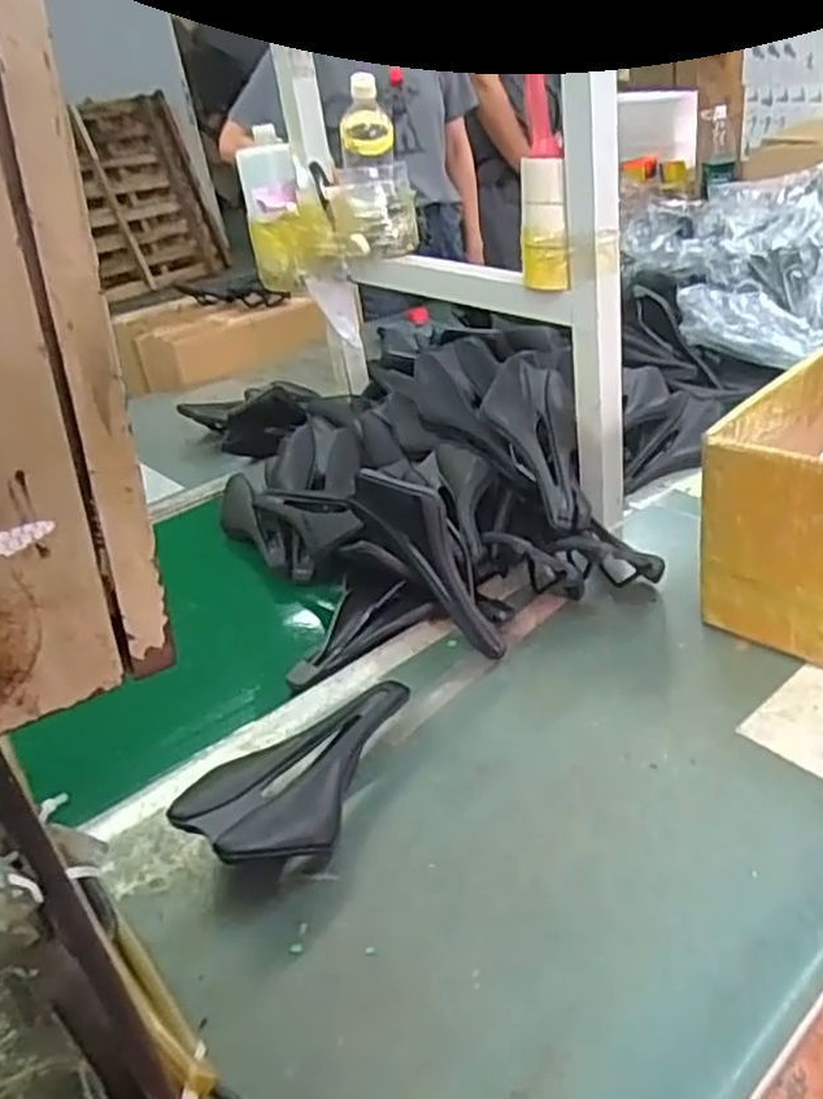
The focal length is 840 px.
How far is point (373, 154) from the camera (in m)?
1.097
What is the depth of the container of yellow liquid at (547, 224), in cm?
94.4
